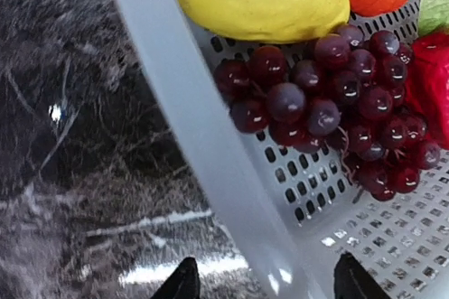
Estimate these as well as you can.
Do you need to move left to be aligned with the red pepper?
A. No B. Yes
A
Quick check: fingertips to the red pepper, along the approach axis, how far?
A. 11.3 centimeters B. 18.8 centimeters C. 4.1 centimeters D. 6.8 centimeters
A
